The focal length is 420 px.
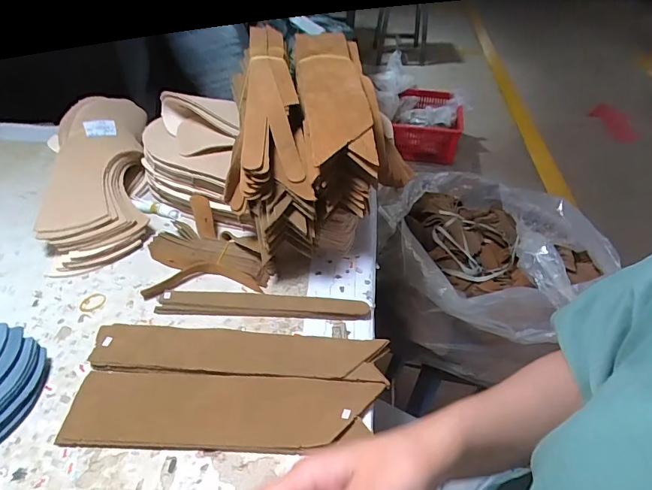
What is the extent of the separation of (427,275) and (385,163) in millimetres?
229

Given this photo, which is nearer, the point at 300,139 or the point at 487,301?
the point at 300,139

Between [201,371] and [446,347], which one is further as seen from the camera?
[446,347]

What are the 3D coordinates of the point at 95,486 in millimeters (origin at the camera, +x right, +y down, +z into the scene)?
(-162, 169, 298)

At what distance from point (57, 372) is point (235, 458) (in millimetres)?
175

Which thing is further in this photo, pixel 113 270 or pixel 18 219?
pixel 18 219

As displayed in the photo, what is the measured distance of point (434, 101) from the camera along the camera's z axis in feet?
7.156

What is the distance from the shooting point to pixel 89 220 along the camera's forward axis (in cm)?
43.2

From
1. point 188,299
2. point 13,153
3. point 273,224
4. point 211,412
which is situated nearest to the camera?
point 211,412

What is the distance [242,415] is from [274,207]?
6.58 inches

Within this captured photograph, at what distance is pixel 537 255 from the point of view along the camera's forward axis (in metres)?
0.543

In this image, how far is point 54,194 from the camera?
429 mm

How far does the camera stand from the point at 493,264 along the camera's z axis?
811mm

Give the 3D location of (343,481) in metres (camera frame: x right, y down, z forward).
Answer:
(0.010, 0.129, 0.232)

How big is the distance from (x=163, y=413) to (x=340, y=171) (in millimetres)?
238

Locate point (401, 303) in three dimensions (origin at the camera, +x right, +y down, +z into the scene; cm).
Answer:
(11.5, 8.8, 64.5)

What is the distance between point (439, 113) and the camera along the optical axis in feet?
6.902

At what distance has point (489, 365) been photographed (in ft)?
2.114

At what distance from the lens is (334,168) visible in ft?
1.168

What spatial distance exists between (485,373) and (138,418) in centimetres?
51.9

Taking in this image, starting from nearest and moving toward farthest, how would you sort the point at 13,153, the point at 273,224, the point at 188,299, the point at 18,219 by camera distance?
the point at 273,224
the point at 188,299
the point at 18,219
the point at 13,153

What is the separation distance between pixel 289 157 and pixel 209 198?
142mm

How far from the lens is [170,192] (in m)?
0.480
